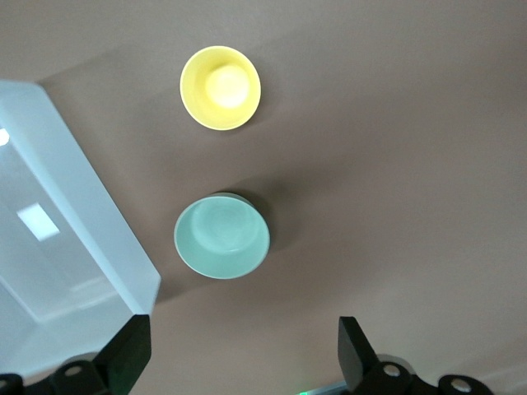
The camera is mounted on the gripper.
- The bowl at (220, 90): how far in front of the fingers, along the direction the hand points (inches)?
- 9 in
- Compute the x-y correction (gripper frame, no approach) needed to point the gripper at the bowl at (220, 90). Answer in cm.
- Left 4 cm, then up 17 cm
